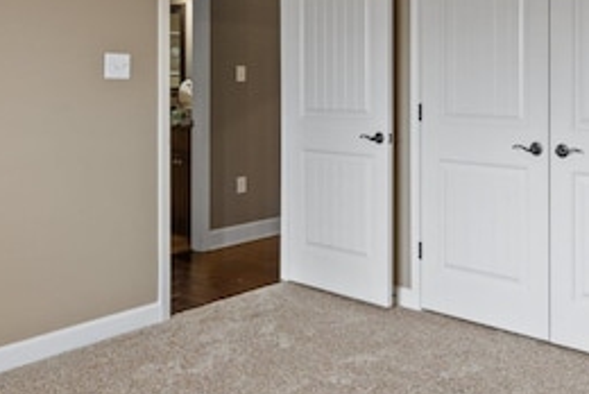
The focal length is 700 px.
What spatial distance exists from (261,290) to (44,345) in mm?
1178

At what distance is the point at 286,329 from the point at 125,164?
1096mm

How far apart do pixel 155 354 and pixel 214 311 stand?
1.90ft

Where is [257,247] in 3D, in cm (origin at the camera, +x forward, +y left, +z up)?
(532, 23, -34)

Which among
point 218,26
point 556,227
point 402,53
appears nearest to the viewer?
point 556,227

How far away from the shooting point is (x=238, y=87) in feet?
17.4

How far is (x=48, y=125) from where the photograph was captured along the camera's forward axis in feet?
10.8

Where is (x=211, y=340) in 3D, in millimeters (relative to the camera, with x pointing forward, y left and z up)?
(3461, 341, -632)

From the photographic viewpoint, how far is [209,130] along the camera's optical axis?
5.22 metres

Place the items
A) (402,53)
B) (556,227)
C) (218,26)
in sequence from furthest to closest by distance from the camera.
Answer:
1. (218,26)
2. (402,53)
3. (556,227)

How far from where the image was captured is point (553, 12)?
2831 millimetres

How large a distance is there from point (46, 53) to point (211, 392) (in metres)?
1.59

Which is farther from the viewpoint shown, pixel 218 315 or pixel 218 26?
pixel 218 26

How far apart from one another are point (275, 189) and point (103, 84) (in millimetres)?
2428

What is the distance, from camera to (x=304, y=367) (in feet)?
10.1

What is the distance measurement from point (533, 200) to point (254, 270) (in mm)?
2135

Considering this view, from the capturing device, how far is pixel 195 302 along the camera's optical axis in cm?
413

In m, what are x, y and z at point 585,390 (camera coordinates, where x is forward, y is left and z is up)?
(2.64, -1.12, -0.74)

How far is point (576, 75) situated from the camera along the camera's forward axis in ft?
9.14

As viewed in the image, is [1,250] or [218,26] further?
[218,26]

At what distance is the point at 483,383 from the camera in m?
2.78

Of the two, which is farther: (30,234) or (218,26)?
(218,26)

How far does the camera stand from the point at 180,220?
19.1 ft
